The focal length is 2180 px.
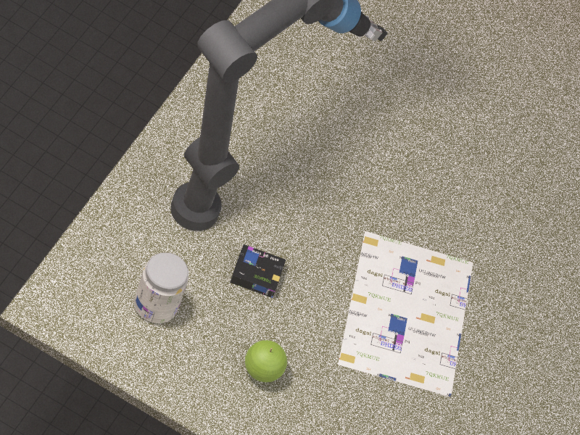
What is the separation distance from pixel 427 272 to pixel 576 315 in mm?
289

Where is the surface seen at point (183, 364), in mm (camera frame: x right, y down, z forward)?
(-184, 255, 3782)

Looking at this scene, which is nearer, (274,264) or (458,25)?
(274,264)

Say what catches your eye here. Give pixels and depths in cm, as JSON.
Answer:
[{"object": "jar", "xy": [161, 288], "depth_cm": 372.0}]

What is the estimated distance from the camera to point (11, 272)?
4798mm

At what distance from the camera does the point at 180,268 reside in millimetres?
3745

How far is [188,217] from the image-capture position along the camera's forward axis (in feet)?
12.833

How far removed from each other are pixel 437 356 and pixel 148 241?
1.829 feet

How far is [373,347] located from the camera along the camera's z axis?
12.759ft

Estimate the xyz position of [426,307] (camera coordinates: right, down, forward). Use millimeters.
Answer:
(249, 163, 3964)

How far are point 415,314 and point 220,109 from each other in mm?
589

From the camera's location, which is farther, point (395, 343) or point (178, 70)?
point (178, 70)

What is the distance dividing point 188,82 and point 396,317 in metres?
0.610

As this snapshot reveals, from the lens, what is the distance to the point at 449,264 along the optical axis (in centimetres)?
402.7

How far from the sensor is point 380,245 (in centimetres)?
401.6

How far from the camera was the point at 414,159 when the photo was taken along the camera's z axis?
414.5cm

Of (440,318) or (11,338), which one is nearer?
(440,318)

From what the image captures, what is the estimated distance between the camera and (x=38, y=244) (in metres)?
4.853
